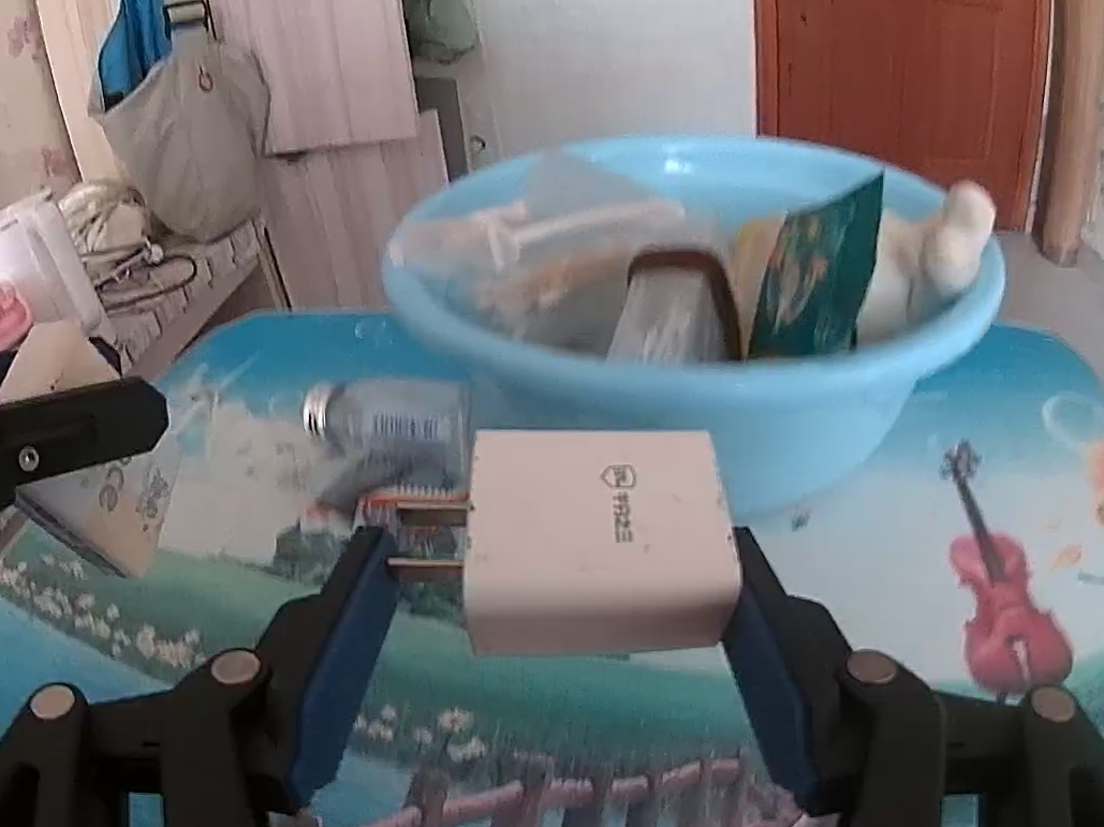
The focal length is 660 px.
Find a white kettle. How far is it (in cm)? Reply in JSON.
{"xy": [25, 274], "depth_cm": 55.2}
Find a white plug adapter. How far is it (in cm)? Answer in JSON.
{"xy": [598, 542], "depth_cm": 10.3}
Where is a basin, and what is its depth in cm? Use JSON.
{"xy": [777, 458], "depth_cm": 20.7}
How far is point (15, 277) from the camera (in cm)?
55.0
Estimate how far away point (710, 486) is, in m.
0.111
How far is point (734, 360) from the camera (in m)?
0.207
